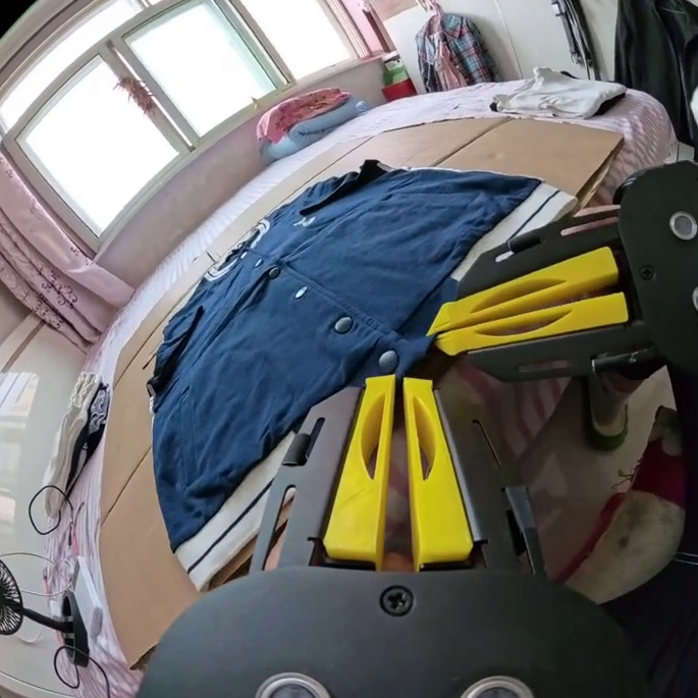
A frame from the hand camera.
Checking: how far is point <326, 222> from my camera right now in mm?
490mm
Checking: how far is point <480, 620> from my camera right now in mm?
34mm
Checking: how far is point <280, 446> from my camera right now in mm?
237mm
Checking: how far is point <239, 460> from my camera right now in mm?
245mm
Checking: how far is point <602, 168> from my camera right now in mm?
266mm
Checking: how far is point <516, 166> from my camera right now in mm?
345mm
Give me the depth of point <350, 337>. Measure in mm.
269mm
